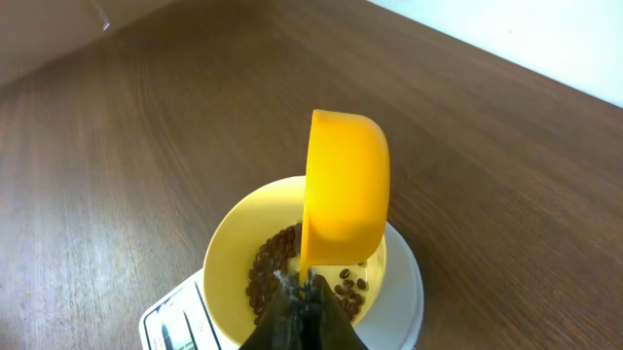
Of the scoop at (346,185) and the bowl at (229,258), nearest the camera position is the scoop.
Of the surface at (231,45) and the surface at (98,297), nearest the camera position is the surface at (98,297).
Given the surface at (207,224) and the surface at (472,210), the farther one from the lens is the surface at (207,224).
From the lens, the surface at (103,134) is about 48.5cm away.
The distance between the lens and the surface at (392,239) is 23.7cm.
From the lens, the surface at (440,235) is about 27.1cm away.
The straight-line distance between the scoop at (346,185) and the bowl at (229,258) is 15.7cm.
